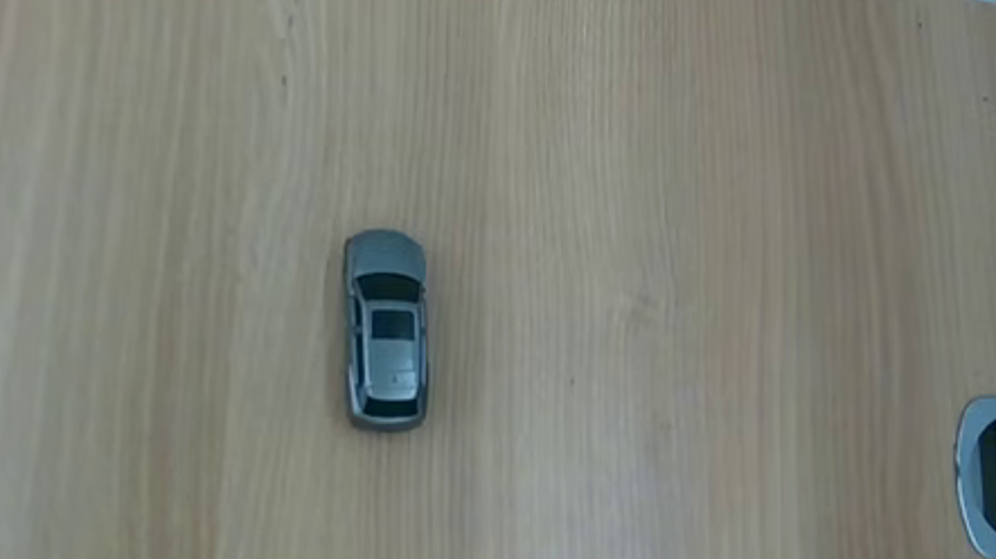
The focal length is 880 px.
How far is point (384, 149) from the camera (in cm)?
30.9
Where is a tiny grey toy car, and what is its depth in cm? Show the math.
Pixel: (386, 325)
Edges: (384, 230), (388, 428)
Span in pixels = sqrt((388 - 384)^2 + (428 - 230)^2) = 198 px
True span ≈ 6.7 cm
Depth = focal length * true span / span in pixels = 880 * 6.7 / 198 = 29.8 cm
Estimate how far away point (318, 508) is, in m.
0.283
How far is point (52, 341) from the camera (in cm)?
26.8
